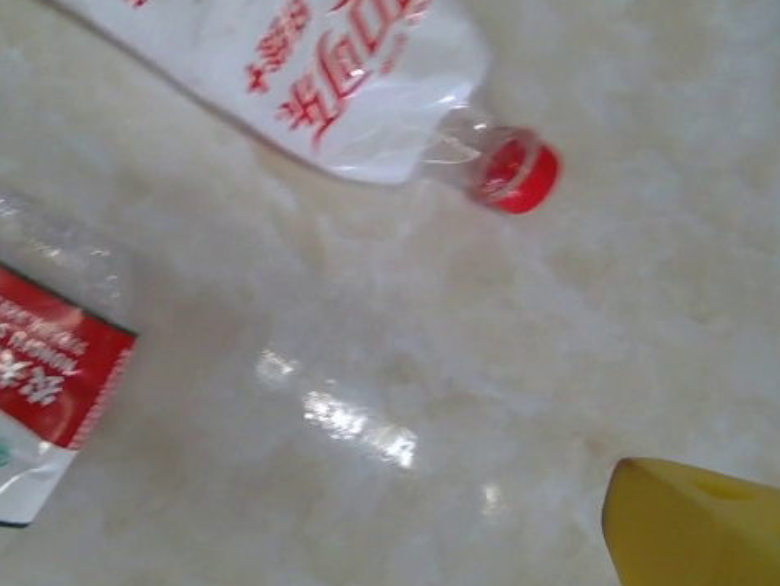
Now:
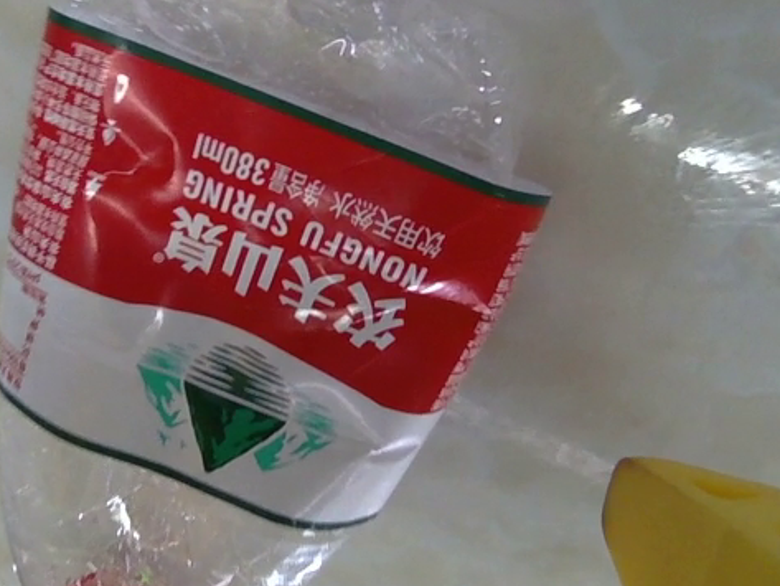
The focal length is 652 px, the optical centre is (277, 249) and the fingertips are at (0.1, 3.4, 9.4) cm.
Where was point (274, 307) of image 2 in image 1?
out of view
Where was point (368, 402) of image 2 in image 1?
[34, 437]
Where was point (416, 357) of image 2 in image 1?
[64, 411]
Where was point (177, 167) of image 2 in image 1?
out of view
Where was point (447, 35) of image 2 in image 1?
[98, 253]
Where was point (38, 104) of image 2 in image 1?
out of view
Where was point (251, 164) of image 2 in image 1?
out of view
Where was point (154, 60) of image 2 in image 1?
out of view
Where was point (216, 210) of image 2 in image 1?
out of view
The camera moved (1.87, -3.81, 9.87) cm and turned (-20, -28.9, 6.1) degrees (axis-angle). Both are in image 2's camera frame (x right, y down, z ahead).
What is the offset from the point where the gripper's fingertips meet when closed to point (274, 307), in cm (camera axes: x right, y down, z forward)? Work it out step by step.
Same point in image 1: out of view, so can't triangulate
Estimated depth ≈ 10.1 cm
Right of the camera = (x − centre x) × depth ÷ focal length = (274 − 277) × 10.1 ÷ 652 = 0.0 cm
Down from the camera = (y − centre y) × depth ÷ focal length = (307 − 249) × 10.1 ÷ 652 = 0.9 cm
Offset = (right, down, depth) − fingertips = (0.0, 0.9, 10.1) − (0.1, 3.4, 9.4) = (-0.1, -2.5, 0.7) cm
Between the fingers? no
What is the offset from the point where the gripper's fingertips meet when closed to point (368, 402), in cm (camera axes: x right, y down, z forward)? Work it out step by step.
Same point in image 1: (34, 437)
Lens distortion: small
Corrected for the turn = (34, 437) rotated by (20, 28.9, -6.1) degrees = (387, 202)
Shift in y = 202 − 402 = -200 px
Pixels from centre = 202 − 249 = -47 px
Depth = (focal length × move down − pixels from centre × move ahead) ÷ shift = (652 × (-3.81) − (-47) × 9.87) ÷ (-200) = (-2484.12 − (-463.89)) ÷ (-200) = -2020.23 ÷ (-200) = 10.1 cm
Right of the camera = (x − centre x) × depth ÷ focal length = (368 − 277) × 10.1 ÷ 652 = 1.4 cm
Down from the camera = (y − centre y) × depth ÷ focal length = (402 − 249) × 10.1 ÷ 652 = 2.4 cm
Offset = (right, down, depth) − fingertips = (1.4, 2.4, 10.1) − (0.1, 3.4, 9.4) = (1.3, -1.0, 0.7) cm
Between the fingers? maybe
